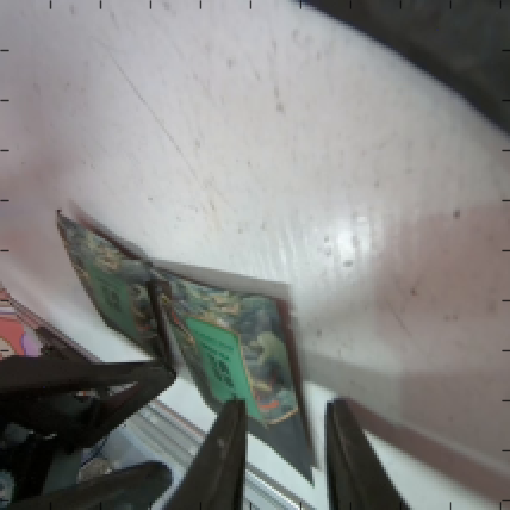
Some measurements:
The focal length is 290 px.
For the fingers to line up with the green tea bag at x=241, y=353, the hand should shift 21 millimeters left.
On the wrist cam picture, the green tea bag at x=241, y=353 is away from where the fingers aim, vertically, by 3 millimeters up.
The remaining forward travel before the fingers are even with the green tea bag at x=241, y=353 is 24 millimeters.
